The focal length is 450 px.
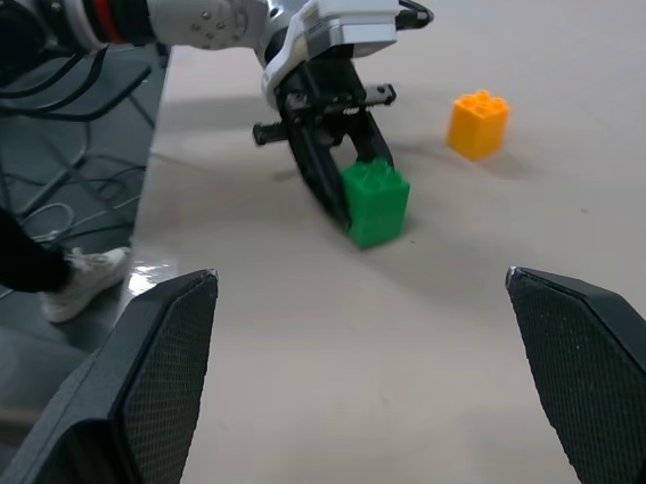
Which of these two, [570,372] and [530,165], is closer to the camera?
[570,372]

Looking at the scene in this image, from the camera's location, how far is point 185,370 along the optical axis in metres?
0.08

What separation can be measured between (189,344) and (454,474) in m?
0.14

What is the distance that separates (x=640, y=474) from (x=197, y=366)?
7.2 centimetres

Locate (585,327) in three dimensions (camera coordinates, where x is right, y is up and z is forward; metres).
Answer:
(0.043, -0.014, 0.074)

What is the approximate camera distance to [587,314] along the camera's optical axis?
0.07 meters

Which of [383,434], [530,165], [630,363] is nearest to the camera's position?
[630,363]

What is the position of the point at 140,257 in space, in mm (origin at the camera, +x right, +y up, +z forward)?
(-109, -9, 269)

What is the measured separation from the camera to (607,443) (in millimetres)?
69

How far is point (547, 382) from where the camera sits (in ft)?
0.28

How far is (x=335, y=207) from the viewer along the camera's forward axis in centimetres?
26.9

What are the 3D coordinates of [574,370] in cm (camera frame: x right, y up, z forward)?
(4.3, -2.2, 7.7)

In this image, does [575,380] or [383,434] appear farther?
[383,434]

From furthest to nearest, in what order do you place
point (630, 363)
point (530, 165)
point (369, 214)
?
point (530, 165) → point (369, 214) → point (630, 363)

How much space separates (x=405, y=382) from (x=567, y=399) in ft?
0.44

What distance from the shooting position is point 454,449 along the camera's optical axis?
7.08 inches

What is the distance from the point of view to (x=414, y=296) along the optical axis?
24.5 cm

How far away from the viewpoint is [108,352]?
0.07m

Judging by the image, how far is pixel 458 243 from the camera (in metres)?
0.28

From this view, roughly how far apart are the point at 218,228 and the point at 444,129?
207 millimetres

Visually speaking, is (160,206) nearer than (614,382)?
No

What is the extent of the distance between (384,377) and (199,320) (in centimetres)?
14.0
